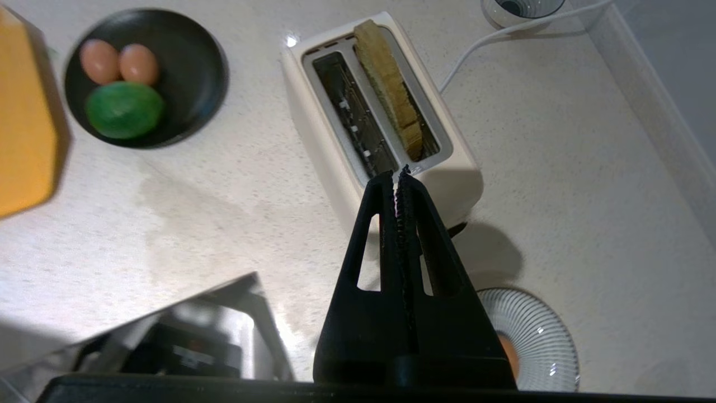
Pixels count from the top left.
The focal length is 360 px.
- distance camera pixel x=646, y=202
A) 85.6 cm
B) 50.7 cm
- B)
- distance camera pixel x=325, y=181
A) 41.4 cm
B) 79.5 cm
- A)
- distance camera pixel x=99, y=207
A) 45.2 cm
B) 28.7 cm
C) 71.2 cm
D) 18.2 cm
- A)
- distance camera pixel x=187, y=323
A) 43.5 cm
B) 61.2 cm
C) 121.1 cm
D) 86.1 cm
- A)
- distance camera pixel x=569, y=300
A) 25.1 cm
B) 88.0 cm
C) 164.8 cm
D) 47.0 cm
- D)
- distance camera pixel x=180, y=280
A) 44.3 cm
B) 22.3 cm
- A)
